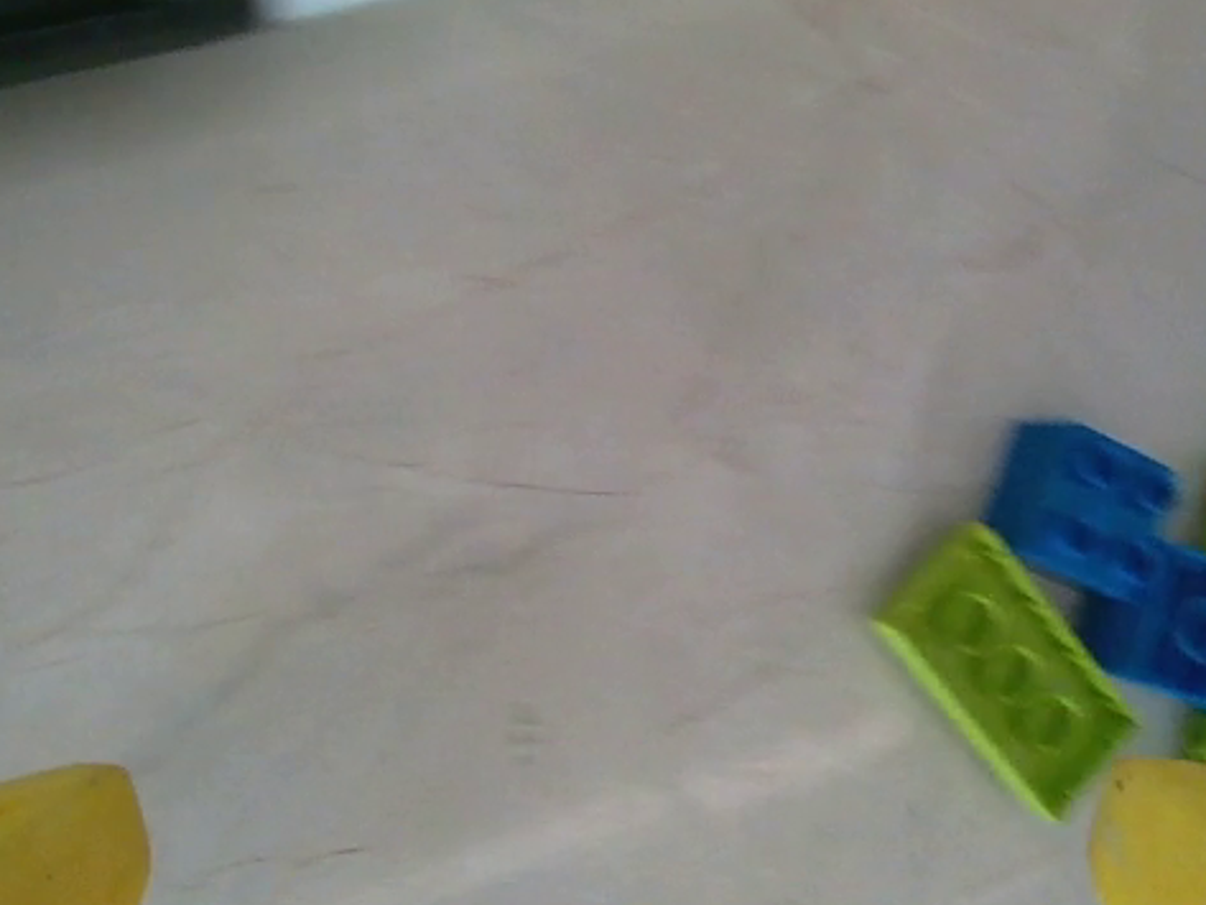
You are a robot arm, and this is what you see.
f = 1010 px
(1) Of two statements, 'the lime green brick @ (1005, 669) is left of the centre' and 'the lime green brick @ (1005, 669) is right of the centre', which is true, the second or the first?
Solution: The second.
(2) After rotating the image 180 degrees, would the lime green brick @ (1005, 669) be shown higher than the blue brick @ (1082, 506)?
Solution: Yes.
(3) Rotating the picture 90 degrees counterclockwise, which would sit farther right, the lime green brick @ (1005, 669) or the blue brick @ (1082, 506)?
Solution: The lime green brick.
